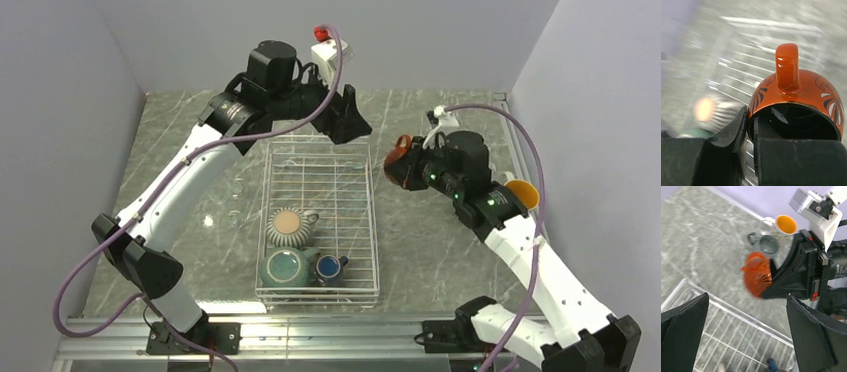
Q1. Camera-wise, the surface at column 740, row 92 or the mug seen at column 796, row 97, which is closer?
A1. the mug seen at column 796, row 97

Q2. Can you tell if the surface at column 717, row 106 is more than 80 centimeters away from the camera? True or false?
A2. false

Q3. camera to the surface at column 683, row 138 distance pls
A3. 3.5 centimeters

